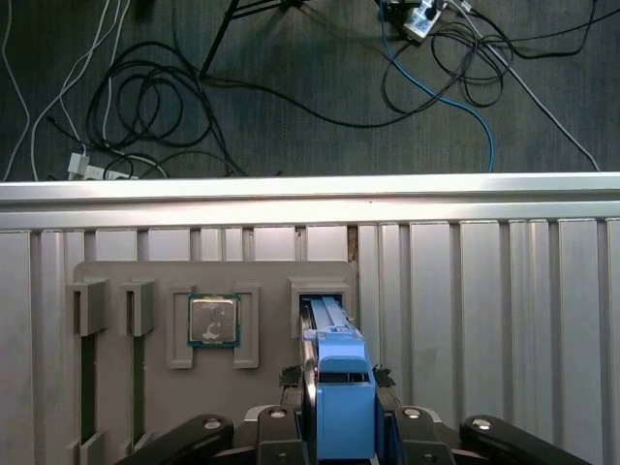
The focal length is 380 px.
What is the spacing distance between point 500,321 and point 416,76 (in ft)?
3.36

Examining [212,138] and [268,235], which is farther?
[212,138]

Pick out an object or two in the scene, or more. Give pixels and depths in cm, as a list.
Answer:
- grey fixture [262,282]: 28.2 cm
- square processor chip [214,320]: 26.8 cm
- disk [343,397]: 12.9 cm

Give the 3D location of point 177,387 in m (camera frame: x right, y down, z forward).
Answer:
(-0.097, 0.111, 0.280)

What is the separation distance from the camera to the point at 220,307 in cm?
26.8

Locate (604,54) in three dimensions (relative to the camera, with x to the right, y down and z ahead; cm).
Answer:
(90.4, -55.9, 116.2)

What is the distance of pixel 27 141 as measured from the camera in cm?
110.9

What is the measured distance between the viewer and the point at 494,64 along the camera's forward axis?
3.778 feet

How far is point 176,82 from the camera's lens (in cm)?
111.5

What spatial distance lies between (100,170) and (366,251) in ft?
3.42

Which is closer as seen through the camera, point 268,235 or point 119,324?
point 119,324

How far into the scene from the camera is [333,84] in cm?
113.2

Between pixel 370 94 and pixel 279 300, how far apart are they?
3.271 ft

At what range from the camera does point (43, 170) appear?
1.11 meters

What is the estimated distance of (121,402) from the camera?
10.87 inches

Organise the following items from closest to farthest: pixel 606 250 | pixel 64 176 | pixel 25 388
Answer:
pixel 25 388, pixel 606 250, pixel 64 176

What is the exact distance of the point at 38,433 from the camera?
0.925ft

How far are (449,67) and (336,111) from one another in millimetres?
372
